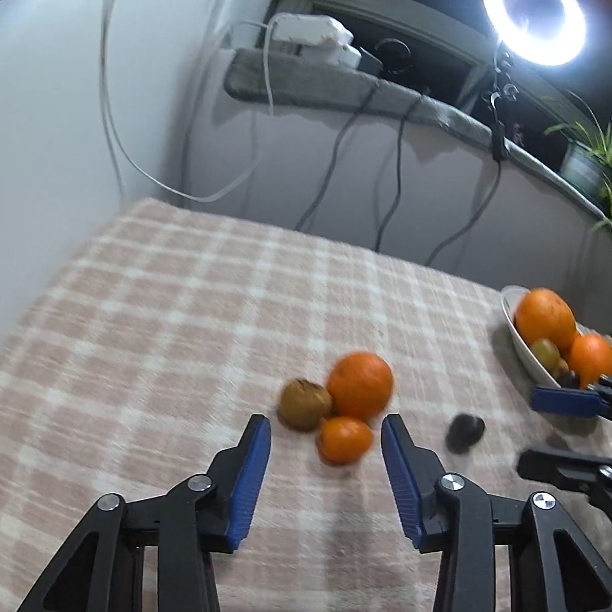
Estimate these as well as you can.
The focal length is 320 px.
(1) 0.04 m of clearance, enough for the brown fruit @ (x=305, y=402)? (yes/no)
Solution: yes
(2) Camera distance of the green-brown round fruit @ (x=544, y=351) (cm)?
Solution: About 23.6 cm from the camera.
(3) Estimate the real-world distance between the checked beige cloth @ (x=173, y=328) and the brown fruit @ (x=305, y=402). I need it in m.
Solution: Estimated: 0.099 m.
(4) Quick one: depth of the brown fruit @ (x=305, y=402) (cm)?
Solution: It's about 15.6 cm away.
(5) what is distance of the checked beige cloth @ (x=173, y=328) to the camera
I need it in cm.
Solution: Roughly 18.5 cm from the viewpoint.
